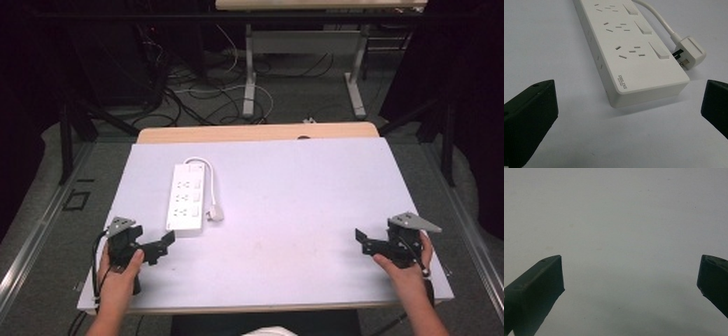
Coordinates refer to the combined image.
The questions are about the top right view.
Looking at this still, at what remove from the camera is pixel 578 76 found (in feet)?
0.52

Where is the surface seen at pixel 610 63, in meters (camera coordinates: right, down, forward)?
(-0.006, -0.020, 0.147)

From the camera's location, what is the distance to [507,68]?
0.15 meters

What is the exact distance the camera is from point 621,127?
137 mm

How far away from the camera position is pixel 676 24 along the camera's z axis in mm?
286

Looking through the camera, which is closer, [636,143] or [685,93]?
[636,143]

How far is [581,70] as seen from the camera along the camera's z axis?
166 millimetres

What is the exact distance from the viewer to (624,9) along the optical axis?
0.22m

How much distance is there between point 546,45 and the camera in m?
0.18

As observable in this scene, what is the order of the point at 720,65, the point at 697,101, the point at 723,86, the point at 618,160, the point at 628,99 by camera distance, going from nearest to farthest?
the point at 723,86, the point at 618,160, the point at 628,99, the point at 697,101, the point at 720,65

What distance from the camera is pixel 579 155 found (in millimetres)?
116

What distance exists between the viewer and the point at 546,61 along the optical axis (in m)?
0.16

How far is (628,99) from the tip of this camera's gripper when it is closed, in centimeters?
3.4

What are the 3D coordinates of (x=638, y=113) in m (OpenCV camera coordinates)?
(0.022, 0.029, 0.149)

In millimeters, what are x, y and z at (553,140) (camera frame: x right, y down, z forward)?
(-48, 44, 118)

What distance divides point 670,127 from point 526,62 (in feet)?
0.52

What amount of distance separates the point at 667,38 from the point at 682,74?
0.352 feet

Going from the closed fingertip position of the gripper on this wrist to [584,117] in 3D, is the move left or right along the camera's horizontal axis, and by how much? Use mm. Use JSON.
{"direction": "left", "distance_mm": 40}

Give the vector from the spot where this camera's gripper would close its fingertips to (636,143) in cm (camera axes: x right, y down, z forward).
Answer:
(0.5, 5.0, 2.0)

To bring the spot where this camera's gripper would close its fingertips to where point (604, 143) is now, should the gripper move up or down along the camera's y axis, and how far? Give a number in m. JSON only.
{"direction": "down", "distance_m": 0.047}

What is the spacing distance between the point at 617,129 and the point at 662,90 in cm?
5.9

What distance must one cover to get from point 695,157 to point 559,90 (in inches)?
5.50

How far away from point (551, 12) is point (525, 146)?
0.677 ft

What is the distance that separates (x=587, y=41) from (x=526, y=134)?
15.1 centimetres

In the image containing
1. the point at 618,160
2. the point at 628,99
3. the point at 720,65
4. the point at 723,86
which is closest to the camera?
the point at 723,86

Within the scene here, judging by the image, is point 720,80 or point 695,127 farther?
point 720,80
